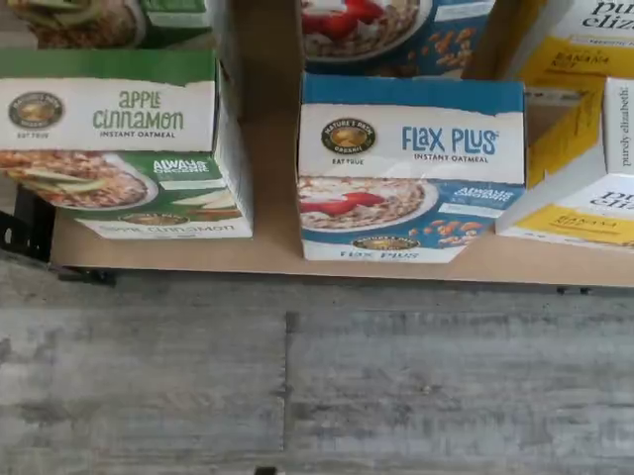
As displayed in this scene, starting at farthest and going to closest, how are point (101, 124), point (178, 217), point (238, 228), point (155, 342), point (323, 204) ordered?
point (155, 342)
point (238, 228)
point (178, 217)
point (323, 204)
point (101, 124)

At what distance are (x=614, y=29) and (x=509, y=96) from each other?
0.438ft

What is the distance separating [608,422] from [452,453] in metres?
0.152

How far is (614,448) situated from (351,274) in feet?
0.996

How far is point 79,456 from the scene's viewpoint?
1.857ft

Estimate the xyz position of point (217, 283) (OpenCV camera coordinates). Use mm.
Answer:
(-107, 35, 591)

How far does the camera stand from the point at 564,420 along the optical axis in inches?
22.43

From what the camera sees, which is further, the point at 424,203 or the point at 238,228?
the point at 238,228

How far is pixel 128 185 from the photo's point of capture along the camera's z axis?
35.9 centimetres

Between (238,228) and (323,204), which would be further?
(238,228)

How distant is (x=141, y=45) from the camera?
1.352 feet

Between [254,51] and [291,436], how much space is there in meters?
0.359

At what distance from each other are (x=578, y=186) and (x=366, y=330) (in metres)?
0.276

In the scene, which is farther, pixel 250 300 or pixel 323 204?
pixel 250 300

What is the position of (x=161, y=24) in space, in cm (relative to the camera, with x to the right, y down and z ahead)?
(-10.6, -14.5, 38.8)

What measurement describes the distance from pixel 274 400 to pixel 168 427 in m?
0.103

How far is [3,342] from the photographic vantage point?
1.911 ft

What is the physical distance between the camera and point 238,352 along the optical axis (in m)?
0.580

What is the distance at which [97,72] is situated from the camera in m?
0.331

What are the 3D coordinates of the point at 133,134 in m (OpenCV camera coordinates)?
(-0.104, -0.062, 0.323)

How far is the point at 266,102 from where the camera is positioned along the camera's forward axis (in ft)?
1.757

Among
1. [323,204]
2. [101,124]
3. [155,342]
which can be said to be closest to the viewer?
[101,124]

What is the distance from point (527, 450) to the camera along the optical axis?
56.5 centimetres
